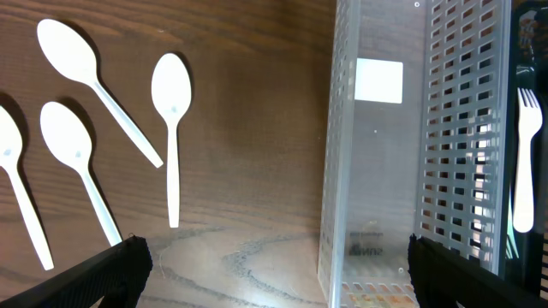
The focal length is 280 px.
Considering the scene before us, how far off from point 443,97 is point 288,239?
219 mm

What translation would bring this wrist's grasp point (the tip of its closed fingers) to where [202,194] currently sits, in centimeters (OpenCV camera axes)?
(-7.3, 0.7, 18.6)

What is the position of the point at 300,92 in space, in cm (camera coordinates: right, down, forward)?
(2.7, -6.4, 29.3)

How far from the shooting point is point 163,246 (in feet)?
0.905

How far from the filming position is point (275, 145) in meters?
0.289

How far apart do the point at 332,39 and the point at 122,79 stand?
8.65 inches

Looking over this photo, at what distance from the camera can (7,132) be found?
0.258 metres

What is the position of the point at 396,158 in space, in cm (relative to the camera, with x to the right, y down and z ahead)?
(13.1, 0.5, 30.1)

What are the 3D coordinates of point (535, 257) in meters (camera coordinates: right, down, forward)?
(0.278, 0.111, 0.295)

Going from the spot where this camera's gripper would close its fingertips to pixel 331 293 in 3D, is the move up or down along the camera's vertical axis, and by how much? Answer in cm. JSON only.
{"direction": "down", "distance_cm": 6.9}

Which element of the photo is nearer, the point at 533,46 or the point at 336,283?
the point at 336,283

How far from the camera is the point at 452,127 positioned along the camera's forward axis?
10.49 inches

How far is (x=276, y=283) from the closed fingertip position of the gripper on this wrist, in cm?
21.6

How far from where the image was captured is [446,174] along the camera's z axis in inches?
10.74

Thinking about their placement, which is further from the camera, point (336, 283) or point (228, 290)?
point (228, 290)

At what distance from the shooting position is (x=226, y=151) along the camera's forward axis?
284 millimetres

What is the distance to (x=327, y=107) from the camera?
0.296 meters

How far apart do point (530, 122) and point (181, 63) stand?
0.376 metres

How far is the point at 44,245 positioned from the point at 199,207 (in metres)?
0.150

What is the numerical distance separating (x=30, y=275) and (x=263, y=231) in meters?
0.225

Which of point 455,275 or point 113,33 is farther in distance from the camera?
point 113,33

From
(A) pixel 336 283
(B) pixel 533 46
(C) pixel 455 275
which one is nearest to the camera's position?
(C) pixel 455 275

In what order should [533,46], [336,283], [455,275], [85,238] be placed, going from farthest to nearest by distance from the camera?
[533,46], [85,238], [336,283], [455,275]

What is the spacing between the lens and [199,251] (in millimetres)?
279

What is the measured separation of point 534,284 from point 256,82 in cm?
36.3

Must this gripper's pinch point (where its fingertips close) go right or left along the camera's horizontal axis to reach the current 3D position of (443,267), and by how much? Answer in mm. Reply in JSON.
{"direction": "right", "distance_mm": 47}

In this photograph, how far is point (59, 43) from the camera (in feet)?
0.870
